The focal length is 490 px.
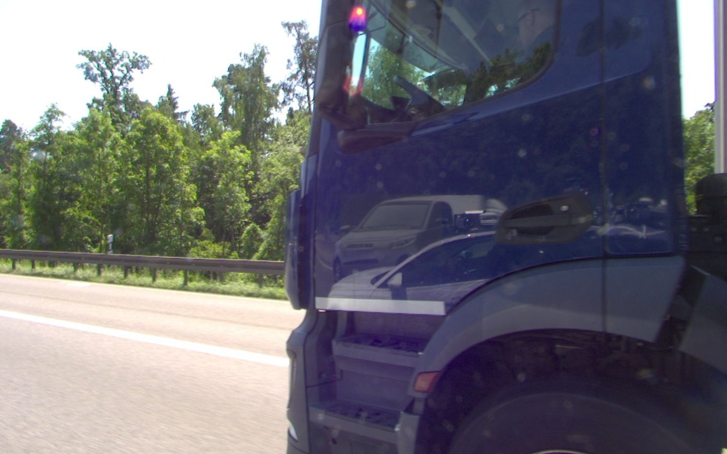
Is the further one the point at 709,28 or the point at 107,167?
the point at 107,167

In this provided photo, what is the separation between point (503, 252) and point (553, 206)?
0.22m

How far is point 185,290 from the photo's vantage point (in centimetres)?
1216

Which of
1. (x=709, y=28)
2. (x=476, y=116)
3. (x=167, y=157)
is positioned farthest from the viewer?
(x=167, y=157)

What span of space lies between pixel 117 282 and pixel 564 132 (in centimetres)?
1435

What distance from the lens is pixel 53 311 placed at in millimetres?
8714

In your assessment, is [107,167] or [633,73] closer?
[633,73]

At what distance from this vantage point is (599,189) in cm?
160

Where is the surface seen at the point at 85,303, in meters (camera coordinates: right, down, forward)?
(-5.71, 1.51, 9.75)

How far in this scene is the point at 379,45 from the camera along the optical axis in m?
1.53

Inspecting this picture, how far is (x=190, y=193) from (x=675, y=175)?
33.1 meters

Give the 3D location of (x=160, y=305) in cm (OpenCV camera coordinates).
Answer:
(-410, 152, 963)

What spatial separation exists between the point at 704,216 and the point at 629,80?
1.52 feet

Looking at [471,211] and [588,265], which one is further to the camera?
[471,211]

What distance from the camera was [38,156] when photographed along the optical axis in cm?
3496

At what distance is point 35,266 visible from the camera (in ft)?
55.4

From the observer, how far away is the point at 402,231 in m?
1.96

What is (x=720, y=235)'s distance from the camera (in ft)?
4.76

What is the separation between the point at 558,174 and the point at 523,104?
14.9 inches

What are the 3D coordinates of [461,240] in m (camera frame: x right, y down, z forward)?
(0.35, 0.05, 1.80)

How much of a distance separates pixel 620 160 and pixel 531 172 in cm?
27

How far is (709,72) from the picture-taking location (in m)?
1.47

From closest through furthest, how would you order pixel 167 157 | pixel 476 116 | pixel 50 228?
pixel 476 116 < pixel 167 157 < pixel 50 228
